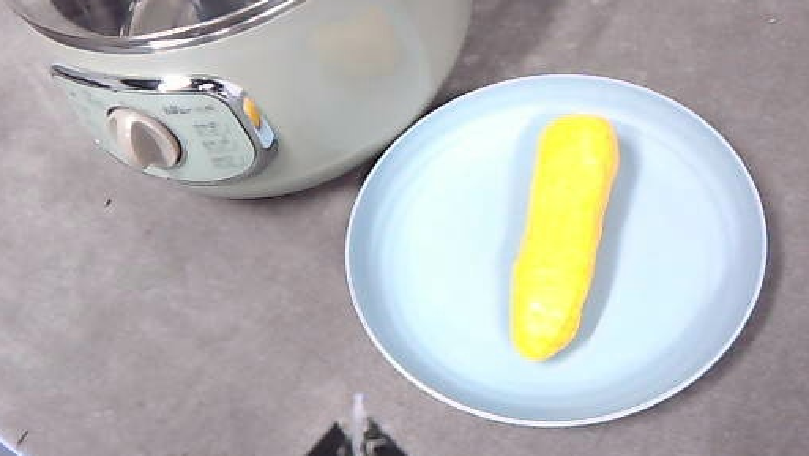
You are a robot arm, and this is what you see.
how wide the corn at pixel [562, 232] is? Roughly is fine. About 4 centimetres.
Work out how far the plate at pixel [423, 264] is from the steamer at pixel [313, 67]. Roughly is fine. About 12 centimetres.
